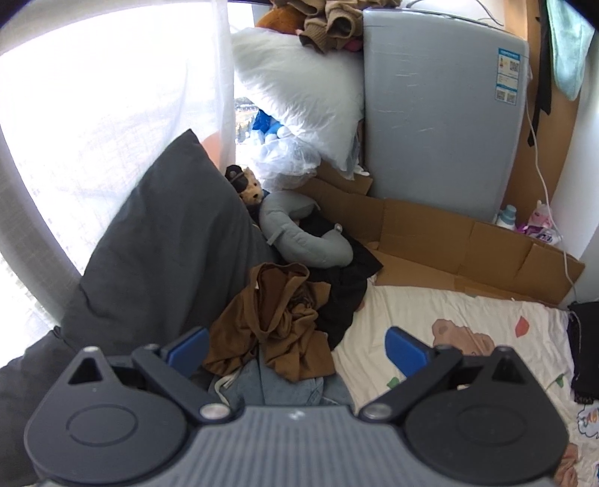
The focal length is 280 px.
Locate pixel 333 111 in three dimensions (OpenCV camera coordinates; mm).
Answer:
(91, -392, 633)

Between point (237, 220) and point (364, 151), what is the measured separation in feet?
1.427

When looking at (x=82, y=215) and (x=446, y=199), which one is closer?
(x=82, y=215)

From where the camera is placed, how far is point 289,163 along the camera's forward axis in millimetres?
742

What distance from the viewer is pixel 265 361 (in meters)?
0.571

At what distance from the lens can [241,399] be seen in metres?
0.514

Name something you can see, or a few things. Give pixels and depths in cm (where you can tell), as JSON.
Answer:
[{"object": "grey neck pillow", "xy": [303, 232]}, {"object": "small plush bear", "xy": [248, 188], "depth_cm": 73.2}, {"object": "cream bear-print sheet", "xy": [467, 330], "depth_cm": 68.1}, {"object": "dark grey pillow", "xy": [161, 255], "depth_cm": 49.8}, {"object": "crumpled brown garment", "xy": [277, 322], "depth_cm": 56.0}]

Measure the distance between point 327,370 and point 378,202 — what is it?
0.524 meters

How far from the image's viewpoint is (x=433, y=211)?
76.6 centimetres

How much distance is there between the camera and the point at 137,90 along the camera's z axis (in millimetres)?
403

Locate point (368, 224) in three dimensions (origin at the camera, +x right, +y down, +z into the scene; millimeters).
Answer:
(236, -137, 911)

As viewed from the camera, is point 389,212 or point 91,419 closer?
point 91,419

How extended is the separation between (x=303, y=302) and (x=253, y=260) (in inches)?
6.34

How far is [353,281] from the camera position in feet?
2.406

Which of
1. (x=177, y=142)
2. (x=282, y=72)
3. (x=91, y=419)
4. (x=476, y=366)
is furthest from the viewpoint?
(x=282, y=72)

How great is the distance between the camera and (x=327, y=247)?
0.726 metres

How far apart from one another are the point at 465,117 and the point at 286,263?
0.639 meters

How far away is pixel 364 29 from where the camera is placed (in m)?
0.517
